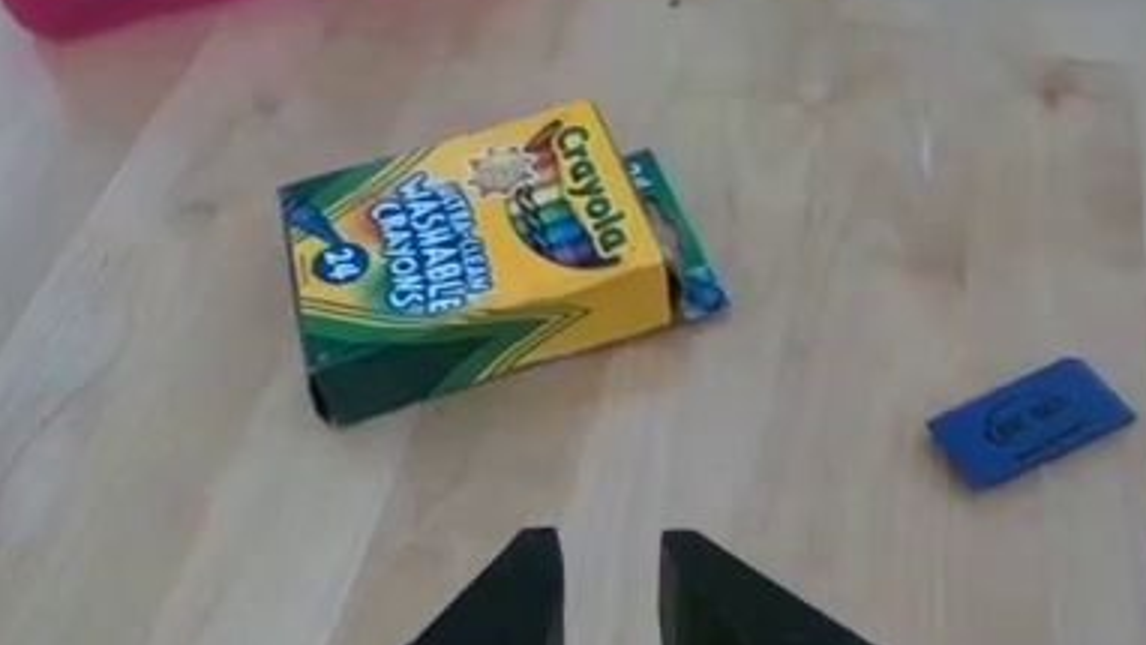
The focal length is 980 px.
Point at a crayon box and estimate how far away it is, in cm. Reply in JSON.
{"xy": [493, 250], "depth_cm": 26.2}
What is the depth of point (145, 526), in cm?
26.0
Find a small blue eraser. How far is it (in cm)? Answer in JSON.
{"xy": [1051, 412], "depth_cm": 23.9}
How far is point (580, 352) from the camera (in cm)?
27.3
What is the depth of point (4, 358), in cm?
29.8
